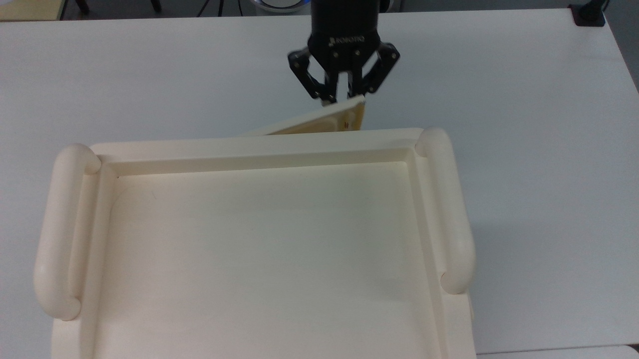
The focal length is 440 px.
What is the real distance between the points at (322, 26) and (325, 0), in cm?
2.8
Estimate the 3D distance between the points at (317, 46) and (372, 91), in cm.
9.3
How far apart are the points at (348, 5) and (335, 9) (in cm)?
1.4
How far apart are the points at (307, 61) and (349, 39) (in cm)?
5.4
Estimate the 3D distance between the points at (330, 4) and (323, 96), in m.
0.121
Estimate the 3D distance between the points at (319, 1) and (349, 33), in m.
0.045
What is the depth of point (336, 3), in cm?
45.5
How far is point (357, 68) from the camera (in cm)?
52.2
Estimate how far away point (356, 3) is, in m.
0.455
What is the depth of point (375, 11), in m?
0.477
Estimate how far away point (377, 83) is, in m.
0.544
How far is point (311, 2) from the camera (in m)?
0.481
